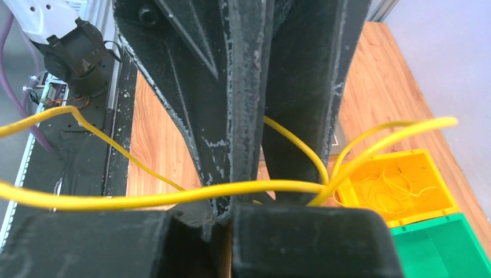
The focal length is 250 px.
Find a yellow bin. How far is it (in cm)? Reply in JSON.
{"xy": [396, 186], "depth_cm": 50.5}
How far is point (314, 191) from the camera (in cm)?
7.1
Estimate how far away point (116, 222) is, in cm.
3.3
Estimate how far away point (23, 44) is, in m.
0.512
